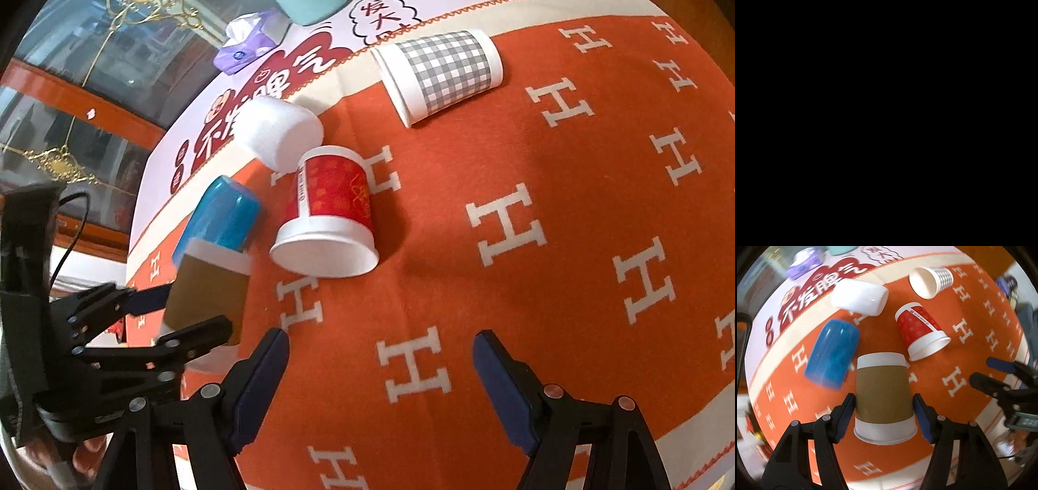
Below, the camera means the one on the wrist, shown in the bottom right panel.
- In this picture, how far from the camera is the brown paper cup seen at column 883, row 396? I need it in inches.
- about 3.8 in
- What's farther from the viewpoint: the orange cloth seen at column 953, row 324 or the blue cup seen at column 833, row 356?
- the orange cloth
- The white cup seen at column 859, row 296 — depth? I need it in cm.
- about 16.9 cm
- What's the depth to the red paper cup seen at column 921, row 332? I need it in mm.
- about 145 mm
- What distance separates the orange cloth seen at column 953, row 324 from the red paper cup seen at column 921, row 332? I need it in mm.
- about 126 mm
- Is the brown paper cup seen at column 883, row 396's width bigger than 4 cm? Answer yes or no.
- yes
